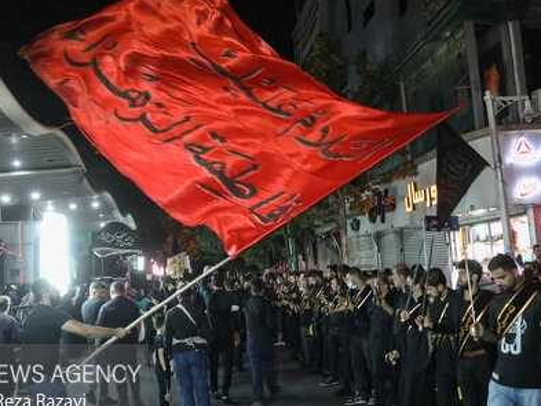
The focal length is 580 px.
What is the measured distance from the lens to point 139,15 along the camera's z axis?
5.62 metres

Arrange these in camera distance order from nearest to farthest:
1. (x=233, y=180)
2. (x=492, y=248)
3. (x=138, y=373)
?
(x=233, y=180) → (x=138, y=373) → (x=492, y=248)

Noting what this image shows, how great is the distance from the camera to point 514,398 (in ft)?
17.5

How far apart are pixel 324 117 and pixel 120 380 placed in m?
7.44

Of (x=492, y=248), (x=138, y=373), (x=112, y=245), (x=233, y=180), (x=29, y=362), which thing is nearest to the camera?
(x=233, y=180)

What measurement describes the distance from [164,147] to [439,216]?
3065 mm

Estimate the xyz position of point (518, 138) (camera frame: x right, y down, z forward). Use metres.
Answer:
(6.87, -1.79, 16.18)

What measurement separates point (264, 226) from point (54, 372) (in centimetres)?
331

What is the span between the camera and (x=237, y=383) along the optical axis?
1219 cm

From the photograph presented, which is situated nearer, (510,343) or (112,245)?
(510,343)

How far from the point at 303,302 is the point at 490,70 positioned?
28.7 feet

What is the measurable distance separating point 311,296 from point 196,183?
29.7ft

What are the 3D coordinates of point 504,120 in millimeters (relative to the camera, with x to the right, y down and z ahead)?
(6864, -2421, 17111)

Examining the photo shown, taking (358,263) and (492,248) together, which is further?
(358,263)

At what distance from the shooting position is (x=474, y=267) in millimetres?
6364

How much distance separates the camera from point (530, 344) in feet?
17.2

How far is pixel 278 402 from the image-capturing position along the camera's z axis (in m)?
9.89

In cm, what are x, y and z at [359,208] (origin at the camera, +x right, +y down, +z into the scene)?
(336, 21, 2183)

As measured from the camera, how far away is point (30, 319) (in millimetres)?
6727

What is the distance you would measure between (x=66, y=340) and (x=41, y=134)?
6.90 m

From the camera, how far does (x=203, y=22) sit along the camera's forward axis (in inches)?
221

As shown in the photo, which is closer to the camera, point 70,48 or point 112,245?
point 70,48

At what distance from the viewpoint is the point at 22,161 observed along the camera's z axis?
54.9ft
